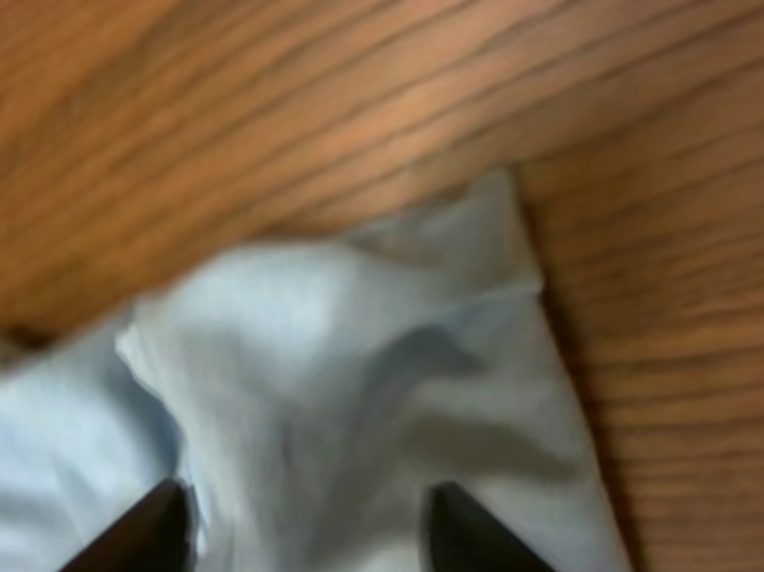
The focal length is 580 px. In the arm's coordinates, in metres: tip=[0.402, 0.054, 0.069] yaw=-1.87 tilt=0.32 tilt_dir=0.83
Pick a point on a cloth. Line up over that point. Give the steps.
Cloth: pixel (330, 379)
Going straight down, the gripper lands at: (382, 353)
Gap right in the picture ≈ -0.014 m
Gap up in the picture ≈ -0.009 m
Picture right, in the arm's axes = (cos(yaw), sin(yaw)) = (cos(-1.87), sin(-1.87)) = (-0.295, -0.956)
Picture up, in the arm's axes = (-sin(yaw), cos(yaw)) = (0.956, -0.295)
Move = gap right × picture right + gap up × picture up = -0.014 × (-0.295, -0.956) + (-0.009) × (0.956, -0.295) = (-0.004, 0.016) m
New position = tip + move = (0.402, 0.054) + (-0.004, 0.016) = (0.398, 0.070) m
Length of the move = √((-0.004)² + 0.016²) = 0.016 m
Lined up before moving (within 0.02 m)? 0.016 < 0.02, so yes
